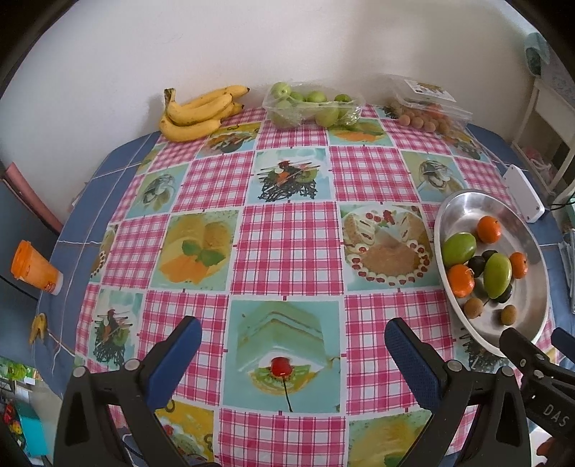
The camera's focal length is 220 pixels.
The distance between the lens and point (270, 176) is 12.4 inches.
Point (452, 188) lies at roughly 10.8 inches from the camera.
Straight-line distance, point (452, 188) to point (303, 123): 11.1 inches.
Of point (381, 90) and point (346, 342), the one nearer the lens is point (346, 342).
